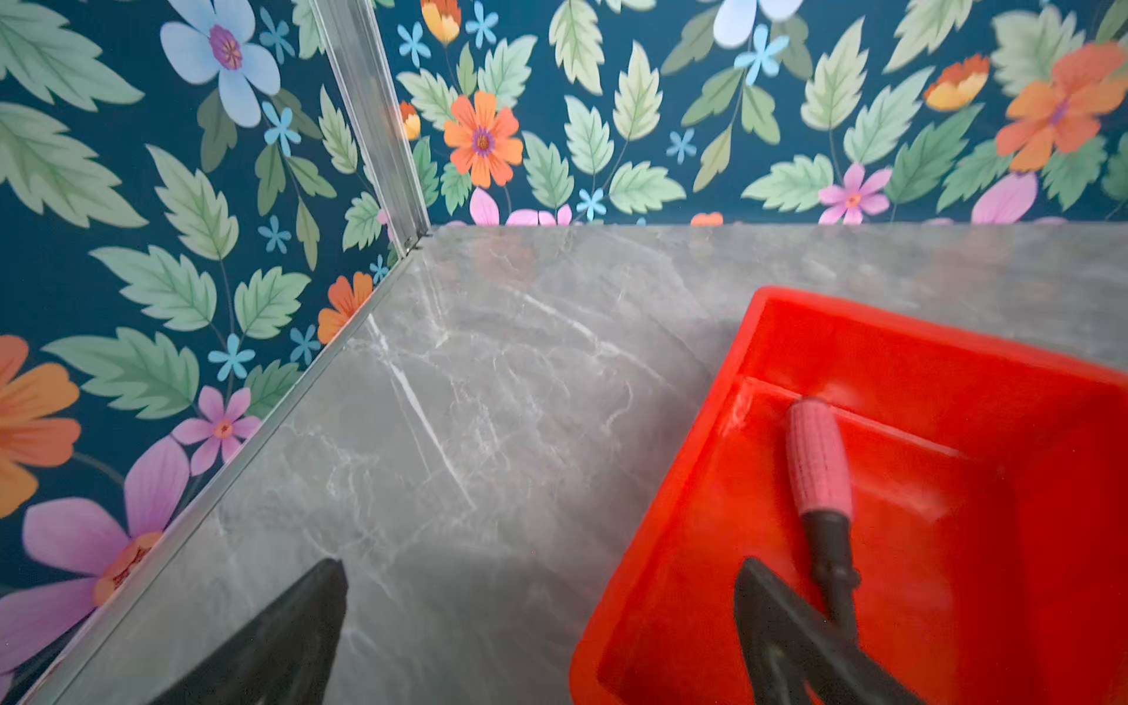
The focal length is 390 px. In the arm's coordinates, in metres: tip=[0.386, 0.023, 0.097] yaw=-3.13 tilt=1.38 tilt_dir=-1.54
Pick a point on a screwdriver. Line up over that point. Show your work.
Screwdriver: pixel (818, 458)
Spot straight below the gripper: (566, 690)
Error right in the picture ≈ 0.117 m
Error up in the picture ≈ 0.070 m
Picture right, in the arm's axes = (cos(yaw), sin(yaw)) = (cos(-3.13), sin(-3.13)) = (-1.000, -0.012)
Picture up, in the arm's axes = (-sin(yaw), cos(yaw)) = (0.012, -1.000)
Move = error right × picture right + error up × picture up = 0.117 × (-1.000, -0.012) + 0.070 × (0.012, -1.000) = (-0.116, -0.071) m
Goal = tip + move = (0.386, 0.023) + (-0.116, -0.071) = (0.270, -0.048) m
Length of the move = √((-0.116)² + (-0.071)²) = 0.136 m
Lined up to begin with (within 0.02 m)? 0.136 ≥ 0.02, so no
